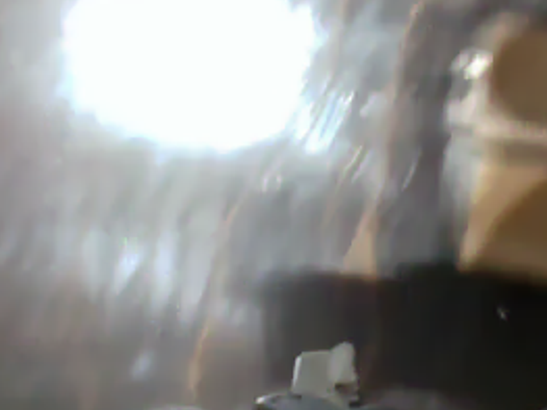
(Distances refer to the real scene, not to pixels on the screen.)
The distance separating the point at (529, 50) and the point at (140, 336) is roughly 13.3cm.
Straight-line distance, the point at (225, 84) to the point at (310, 300): 6.5cm.
The camera is separated from the point at (304, 175) by 26.1cm.
The vector from the point at (292, 34) to the point at (498, 394) has a length of 11.7cm.
The depth of the point at (292, 34) is 25.4cm.
